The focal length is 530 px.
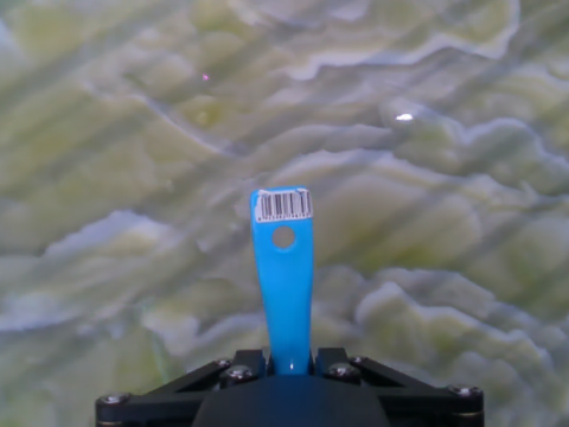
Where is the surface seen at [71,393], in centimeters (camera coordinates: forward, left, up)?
(27.8, 10.8, -9.1)

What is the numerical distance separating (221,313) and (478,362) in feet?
0.495

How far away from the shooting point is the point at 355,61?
0.957 feet

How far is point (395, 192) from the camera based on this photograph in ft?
0.978

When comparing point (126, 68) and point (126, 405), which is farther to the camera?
point (126, 68)

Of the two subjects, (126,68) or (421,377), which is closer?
(126,68)

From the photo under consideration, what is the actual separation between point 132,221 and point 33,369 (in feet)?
0.289

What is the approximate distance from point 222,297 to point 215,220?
0.135 ft

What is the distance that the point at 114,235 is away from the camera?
27.8cm

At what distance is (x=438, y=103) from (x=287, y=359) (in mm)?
200

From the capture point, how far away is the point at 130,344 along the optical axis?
28.1 centimetres

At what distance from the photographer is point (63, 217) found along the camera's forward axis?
0.274 m

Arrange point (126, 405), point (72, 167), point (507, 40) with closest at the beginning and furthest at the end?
1. point (126, 405)
2. point (72, 167)
3. point (507, 40)

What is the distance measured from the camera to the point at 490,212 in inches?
12.06

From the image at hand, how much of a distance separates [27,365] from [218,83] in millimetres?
172

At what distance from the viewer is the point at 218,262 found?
28.6cm

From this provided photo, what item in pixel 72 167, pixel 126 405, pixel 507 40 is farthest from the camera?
pixel 507 40

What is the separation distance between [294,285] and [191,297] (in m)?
0.147

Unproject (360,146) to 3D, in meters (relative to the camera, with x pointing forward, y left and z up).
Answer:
(0.294, -0.042, 0.037)

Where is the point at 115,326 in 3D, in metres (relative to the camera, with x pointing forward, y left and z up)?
(0.280, 0.087, -0.058)

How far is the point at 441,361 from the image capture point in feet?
1.001

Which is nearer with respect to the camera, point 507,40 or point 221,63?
point 221,63

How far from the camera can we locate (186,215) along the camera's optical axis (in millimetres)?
282
